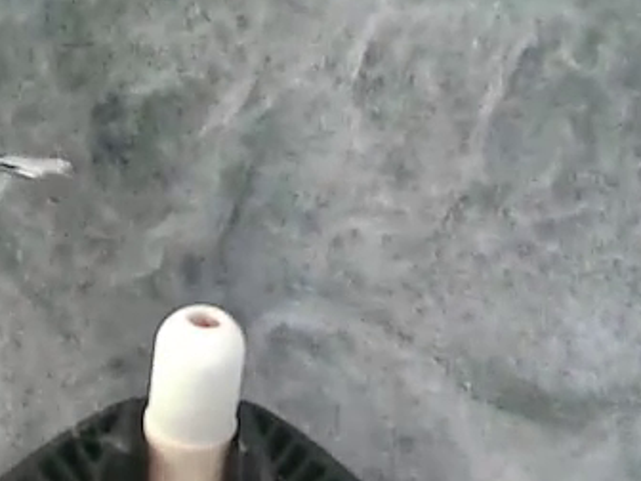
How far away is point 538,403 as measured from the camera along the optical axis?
24.4 centimetres

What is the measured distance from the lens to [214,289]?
0.815 feet

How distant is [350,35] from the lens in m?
0.238

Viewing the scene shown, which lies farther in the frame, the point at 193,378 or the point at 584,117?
the point at 584,117

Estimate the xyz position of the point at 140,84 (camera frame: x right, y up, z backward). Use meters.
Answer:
(-0.051, 0.044, -0.244)

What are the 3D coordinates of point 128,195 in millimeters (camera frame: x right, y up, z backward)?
(-56, 13, -248)

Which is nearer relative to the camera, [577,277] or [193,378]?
[193,378]

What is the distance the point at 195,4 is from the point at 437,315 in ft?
0.359

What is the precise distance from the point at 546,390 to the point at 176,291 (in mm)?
108

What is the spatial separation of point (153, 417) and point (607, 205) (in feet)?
0.512

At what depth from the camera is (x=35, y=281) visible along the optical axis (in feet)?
0.830

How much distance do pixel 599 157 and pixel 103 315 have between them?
146 millimetres

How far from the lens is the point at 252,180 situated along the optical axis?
244 millimetres

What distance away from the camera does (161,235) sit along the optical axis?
0.248 m

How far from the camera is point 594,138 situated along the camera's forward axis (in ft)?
0.774

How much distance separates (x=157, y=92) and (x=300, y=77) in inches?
1.61

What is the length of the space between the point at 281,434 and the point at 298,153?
128 mm

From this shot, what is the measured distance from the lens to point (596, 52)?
0.767 ft

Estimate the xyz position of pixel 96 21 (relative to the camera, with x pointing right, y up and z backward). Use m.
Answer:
(-0.063, 0.062, -0.242)

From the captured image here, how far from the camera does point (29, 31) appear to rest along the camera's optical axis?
9.61 inches

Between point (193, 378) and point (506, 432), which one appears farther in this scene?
point (506, 432)
